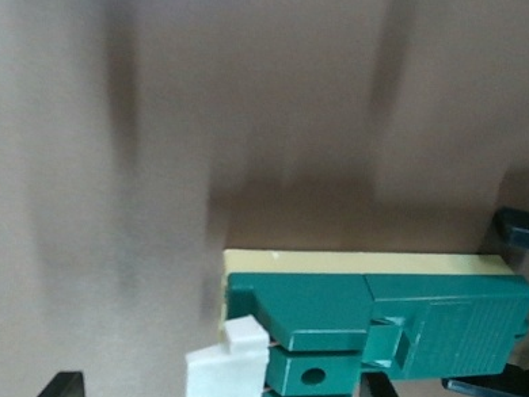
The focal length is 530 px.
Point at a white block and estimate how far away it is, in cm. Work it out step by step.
Location: (228, 370)
Edge pixels: (187, 365), (266, 365)
Size in the image = 266 - 187 = 79 px
Actual size ~ 2.5 cm
Distance = focal length * actual size / size in the image = 530 * 2.5 / 79 = 16.8 cm
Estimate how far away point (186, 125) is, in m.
0.18
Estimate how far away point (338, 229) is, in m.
0.21
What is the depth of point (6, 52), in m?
0.16
